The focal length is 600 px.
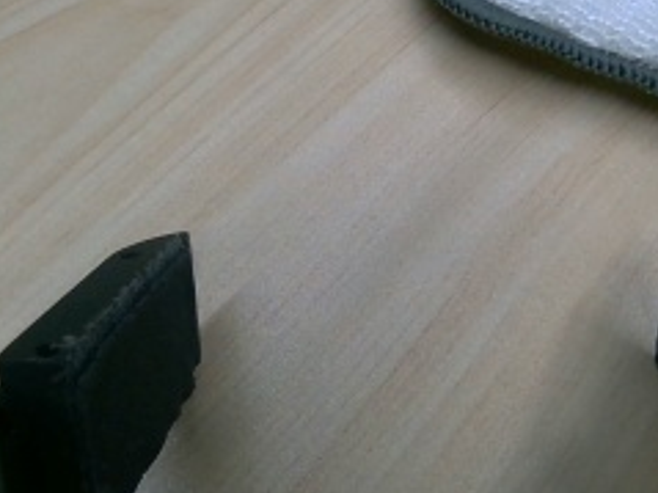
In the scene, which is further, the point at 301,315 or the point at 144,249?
the point at 301,315

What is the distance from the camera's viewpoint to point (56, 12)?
148 millimetres

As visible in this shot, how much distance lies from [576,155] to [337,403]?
0.230 feet

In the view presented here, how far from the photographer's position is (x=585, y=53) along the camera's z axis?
129mm

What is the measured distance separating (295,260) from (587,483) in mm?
63

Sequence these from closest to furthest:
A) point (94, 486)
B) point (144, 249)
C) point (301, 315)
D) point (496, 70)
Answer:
point (94, 486) < point (144, 249) < point (301, 315) < point (496, 70)

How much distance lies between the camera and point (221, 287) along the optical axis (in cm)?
11.3

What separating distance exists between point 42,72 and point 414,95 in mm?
84

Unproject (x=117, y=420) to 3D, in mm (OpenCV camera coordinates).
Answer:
(-24, 19, 70)

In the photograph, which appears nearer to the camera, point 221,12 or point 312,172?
point 312,172

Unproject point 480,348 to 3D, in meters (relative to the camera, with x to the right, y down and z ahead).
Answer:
(0.027, 0.018, 0.104)

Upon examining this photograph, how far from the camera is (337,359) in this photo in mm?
105

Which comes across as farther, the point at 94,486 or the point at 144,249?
the point at 144,249

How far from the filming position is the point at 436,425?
0.10 metres

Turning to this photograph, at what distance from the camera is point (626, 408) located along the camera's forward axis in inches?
3.84

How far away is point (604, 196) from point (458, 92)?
0.04 metres

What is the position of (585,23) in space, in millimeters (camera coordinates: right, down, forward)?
(60, -52, 134)

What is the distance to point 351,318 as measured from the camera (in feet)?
0.35

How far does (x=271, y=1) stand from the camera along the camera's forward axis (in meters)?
0.14

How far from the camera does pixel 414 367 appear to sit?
0.339 ft

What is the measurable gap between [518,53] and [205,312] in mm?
90

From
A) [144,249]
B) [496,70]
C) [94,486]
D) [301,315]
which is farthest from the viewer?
[496,70]

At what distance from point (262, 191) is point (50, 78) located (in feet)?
0.19
